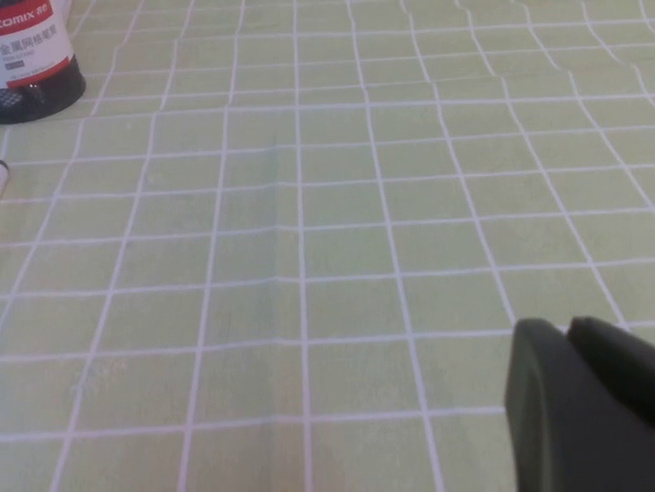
depth of the spot at pixel (60, 386)
I need it in m.
=> About 0.266 m.
From the camera, how far is the spot at pixel (216, 134)? I need it in m.
=> About 0.408 m.
distance camera the spot at pixel (174, 319)
I need it in m.
=> About 0.292 m.
which is nearer, the spot at pixel (457, 309) or the spot at pixel (387, 122)
=> The spot at pixel (457, 309).
What depth would a depth sensor at the camera report for the spot at pixel (547, 403)? I need it in m.
=> About 0.088 m.
Give me the range from the camera to the spot at pixel (604, 397). I need it in m.
=> About 0.088 m.
